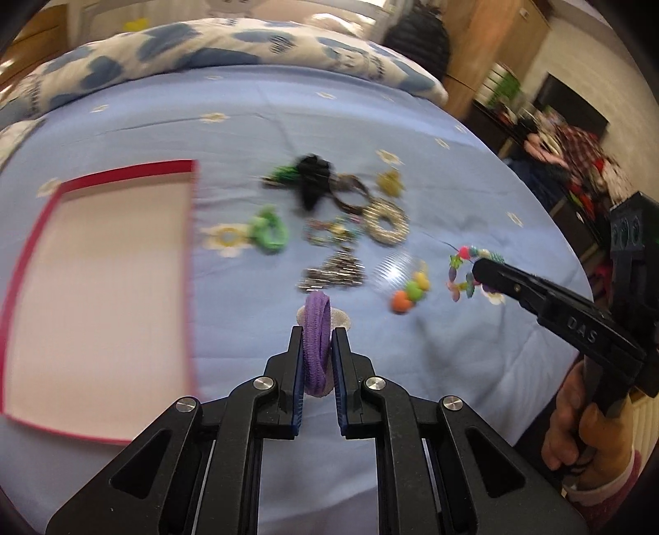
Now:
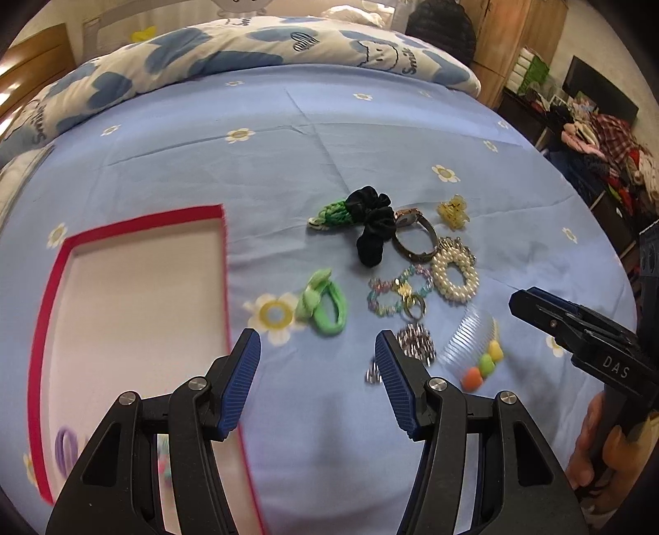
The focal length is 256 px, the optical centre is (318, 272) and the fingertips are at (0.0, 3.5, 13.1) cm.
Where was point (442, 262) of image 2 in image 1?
[374, 215]
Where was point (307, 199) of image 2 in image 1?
[265, 165]
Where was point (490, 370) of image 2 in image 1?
[419, 296]
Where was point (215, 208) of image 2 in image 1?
[189, 162]
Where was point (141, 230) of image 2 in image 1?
[124, 180]
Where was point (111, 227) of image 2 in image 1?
[99, 175]
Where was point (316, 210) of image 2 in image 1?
[272, 170]
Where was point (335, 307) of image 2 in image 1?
[277, 235]
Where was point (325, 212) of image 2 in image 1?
[279, 171]
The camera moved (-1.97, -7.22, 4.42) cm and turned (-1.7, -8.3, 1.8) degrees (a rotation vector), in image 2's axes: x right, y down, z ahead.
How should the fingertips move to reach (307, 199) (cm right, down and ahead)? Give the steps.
Same point in image 1: (265, 165)
Lens distortion: too large to triangulate
Depth by eye ≈ 27.7 cm
Right of the camera ≈ -1.2 cm
Down from the camera ≈ -8.1 cm
Offset = (right, down, depth) − fingertips = (-1.2, -8.1, 27.7) − (0.0, 3.5, 13.1) = (-1.2, -11.6, 14.6) cm
Would the fingertips close on that exact spot? no
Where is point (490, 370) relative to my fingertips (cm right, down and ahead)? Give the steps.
Same point in image 1: (419, 296)
Lens distortion: too large to triangulate
Depth by eye ≈ 17.2 cm
Right of the camera ≈ 15.0 cm
Down from the camera ≈ 8.5 cm
Offset = (right, down, depth) − fingertips = (15.0, 8.5, 17.2) − (0.0, 3.5, 13.1) = (15.0, 5.0, 4.1) cm
Would the fingertips close on that exact spot? no
